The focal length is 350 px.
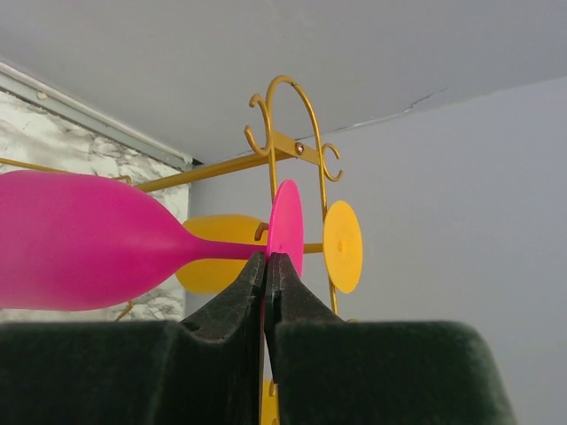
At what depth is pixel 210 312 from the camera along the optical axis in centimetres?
8.1

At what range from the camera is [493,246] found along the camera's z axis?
1.458 ft

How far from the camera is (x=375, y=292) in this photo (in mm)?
501

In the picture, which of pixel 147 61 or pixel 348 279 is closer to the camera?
pixel 348 279

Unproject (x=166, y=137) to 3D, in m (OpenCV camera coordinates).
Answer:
(-0.199, -0.129, 0.585)

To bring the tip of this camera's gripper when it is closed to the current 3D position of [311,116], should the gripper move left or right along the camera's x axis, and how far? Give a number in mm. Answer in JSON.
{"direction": "right", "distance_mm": 28}

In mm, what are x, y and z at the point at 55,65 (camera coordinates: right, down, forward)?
(-270, -175, 404)

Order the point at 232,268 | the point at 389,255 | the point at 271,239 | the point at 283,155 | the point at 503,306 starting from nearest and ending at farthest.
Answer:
the point at 271,239 → the point at 283,155 → the point at 232,268 → the point at 503,306 → the point at 389,255

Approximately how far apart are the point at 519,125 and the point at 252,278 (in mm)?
495

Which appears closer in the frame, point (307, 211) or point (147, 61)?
point (147, 61)

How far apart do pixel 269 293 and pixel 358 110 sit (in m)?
0.48

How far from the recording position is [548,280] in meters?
0.41

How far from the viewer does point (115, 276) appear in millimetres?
167

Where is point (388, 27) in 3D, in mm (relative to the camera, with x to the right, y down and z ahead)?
(109, -197, 366)

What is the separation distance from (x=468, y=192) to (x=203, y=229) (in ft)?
1.18

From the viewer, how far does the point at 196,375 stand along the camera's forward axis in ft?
0.12

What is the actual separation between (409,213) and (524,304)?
17.7cm

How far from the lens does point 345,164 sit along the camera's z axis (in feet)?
1.84

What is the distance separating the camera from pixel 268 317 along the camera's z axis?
0.269 feet

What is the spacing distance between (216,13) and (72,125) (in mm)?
250

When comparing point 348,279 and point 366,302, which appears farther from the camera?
point 366,302

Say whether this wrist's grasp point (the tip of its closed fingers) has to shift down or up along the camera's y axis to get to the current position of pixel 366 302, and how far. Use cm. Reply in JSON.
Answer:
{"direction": "down", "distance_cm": 11.0}

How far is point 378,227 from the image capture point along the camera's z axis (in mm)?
518

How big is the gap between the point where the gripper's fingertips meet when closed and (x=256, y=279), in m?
0.04

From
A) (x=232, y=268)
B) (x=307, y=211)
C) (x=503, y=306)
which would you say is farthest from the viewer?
(x=307, y=211)

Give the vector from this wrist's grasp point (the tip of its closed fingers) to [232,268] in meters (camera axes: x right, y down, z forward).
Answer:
(-0.040, 0.030, 0.162)

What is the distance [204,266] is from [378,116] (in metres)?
0.37
